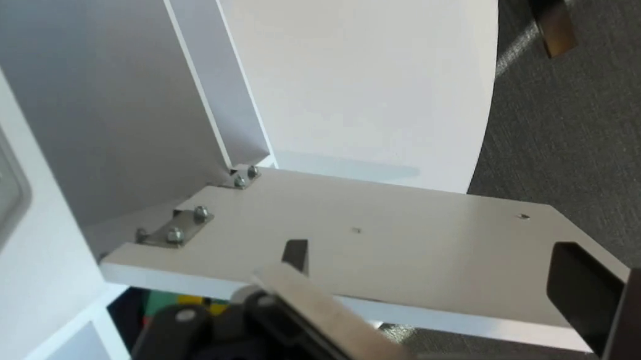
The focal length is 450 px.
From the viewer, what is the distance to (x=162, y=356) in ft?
0.29

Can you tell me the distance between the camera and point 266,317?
104mm

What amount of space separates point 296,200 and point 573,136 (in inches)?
45.03

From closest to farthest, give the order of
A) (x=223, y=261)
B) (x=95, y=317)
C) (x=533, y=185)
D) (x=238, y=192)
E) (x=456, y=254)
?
(x=95, y=317) → (x=223, y=261) → (x=456, y=254) → (x=238, y=192) → (x=533, y=185)

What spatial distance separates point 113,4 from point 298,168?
237mm

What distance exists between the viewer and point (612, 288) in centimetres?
12.4

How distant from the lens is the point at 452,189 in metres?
0.51

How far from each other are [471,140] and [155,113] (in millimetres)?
324

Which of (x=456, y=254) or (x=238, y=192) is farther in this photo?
(x=238, y=192)

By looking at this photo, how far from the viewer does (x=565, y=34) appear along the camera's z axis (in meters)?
1.11

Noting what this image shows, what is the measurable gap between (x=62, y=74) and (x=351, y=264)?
27.6 centimetres

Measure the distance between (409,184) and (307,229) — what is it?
0.30m

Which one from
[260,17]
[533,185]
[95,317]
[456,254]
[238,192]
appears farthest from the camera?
[533,185]

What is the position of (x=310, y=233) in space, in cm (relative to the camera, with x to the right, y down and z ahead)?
(-0.5, 2.7, 23.2)

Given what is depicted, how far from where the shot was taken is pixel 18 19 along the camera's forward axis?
342 millimetres

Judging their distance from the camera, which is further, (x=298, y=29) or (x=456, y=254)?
(x=298, y=29)

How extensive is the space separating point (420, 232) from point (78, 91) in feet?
0.90

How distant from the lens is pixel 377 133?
493 mm

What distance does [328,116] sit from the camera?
48.7 centimetres

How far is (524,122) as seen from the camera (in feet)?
3.90

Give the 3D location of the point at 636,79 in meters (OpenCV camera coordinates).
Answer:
(0.808, -0.257, 1.125)

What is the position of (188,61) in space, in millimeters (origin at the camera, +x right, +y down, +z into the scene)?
(-94, -85, 331)

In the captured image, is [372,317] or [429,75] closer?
[372,317]
